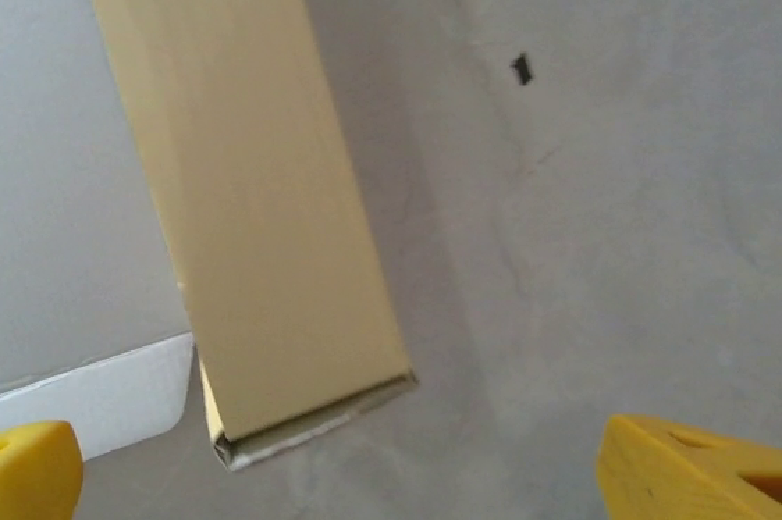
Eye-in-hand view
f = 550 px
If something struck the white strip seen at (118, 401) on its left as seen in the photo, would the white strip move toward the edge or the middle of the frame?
The middle.
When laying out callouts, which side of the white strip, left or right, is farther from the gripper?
Left.
